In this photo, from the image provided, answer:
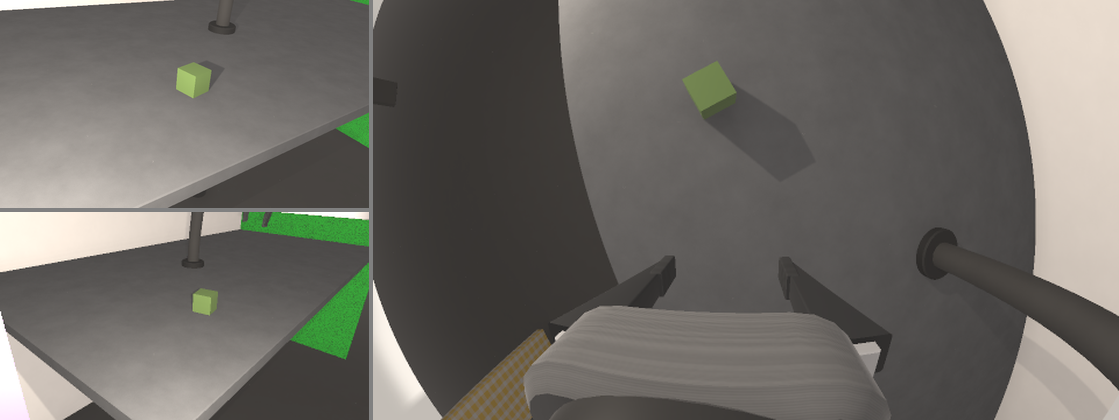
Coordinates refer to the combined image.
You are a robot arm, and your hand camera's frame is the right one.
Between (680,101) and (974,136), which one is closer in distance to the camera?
(680,101)

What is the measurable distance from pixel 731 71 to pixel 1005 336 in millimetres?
913

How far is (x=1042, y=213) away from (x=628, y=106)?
3.003ft

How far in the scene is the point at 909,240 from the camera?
15.58 inches

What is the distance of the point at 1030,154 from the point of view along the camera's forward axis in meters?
0.404

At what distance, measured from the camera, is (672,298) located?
379 mm

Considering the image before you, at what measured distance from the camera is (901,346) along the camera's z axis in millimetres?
422

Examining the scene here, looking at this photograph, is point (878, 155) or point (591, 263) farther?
point (591, 263)

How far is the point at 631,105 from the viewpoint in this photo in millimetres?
344

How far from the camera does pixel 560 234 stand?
3.581 ft

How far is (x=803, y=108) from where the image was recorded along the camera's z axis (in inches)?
14.22

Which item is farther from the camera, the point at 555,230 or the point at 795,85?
the point at 555,230

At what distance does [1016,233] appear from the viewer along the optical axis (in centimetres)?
42.1

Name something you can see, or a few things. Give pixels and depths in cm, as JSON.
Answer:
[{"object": "cube", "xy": [710, 89], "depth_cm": 30.4}]

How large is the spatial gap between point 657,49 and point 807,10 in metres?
0.236

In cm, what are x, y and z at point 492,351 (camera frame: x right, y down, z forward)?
(-171.7, 95.9, 113.0)

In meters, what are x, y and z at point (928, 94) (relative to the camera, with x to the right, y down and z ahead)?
(0.310, -0.195, 0.371)

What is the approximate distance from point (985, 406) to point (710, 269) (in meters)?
1.035
